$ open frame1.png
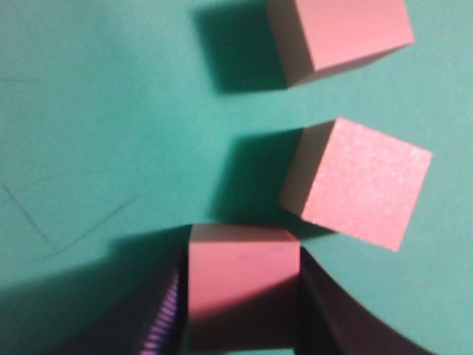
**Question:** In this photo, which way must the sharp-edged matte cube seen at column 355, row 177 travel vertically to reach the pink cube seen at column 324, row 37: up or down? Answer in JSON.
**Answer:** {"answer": "up"}

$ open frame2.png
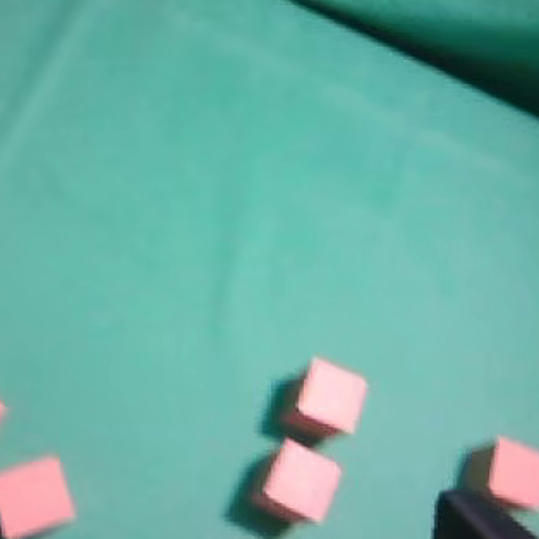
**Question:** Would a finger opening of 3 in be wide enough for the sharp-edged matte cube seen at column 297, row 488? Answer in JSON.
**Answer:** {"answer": true}

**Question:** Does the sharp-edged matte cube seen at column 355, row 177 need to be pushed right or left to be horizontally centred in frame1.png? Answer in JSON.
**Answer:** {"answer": "left"}

